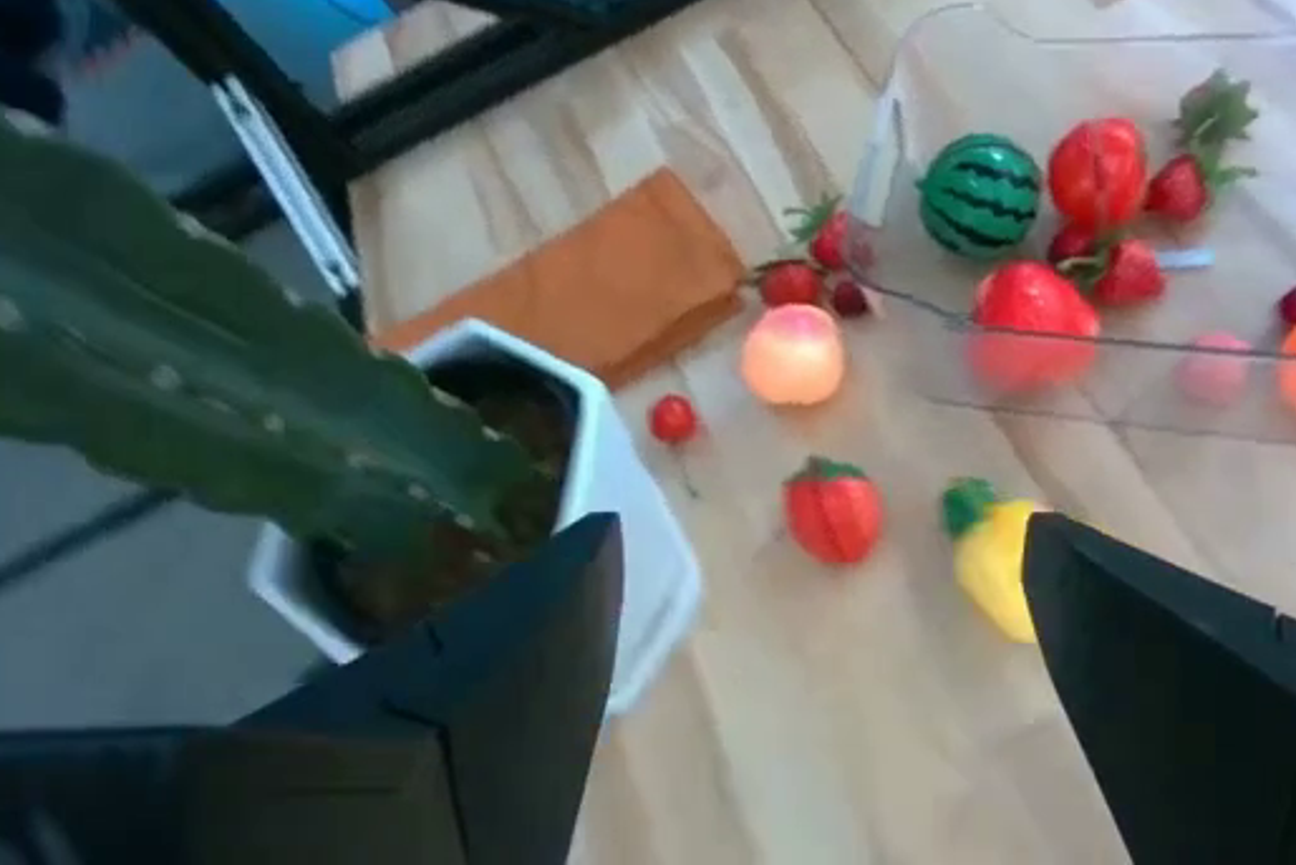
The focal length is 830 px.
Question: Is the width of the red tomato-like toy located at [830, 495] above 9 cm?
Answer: no

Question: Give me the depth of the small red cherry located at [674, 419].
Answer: ~42.6 cm

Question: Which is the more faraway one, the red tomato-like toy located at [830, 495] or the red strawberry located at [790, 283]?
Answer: the red strawberry

